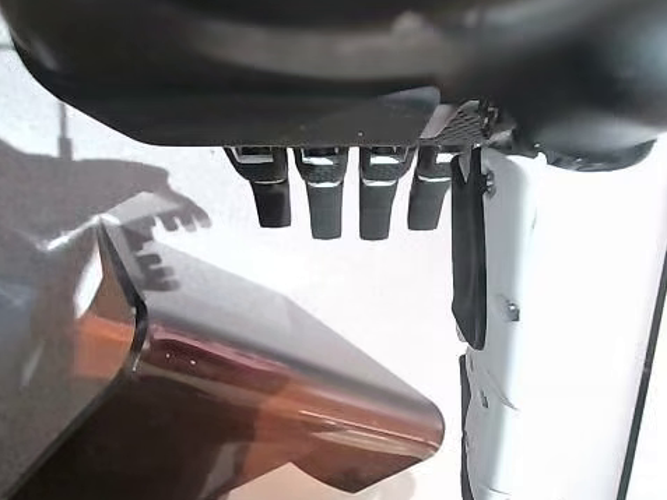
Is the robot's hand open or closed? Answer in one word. Open
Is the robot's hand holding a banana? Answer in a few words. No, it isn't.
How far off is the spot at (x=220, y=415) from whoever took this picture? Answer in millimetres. 270
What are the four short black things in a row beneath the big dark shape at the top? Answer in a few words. Robot hand fingers
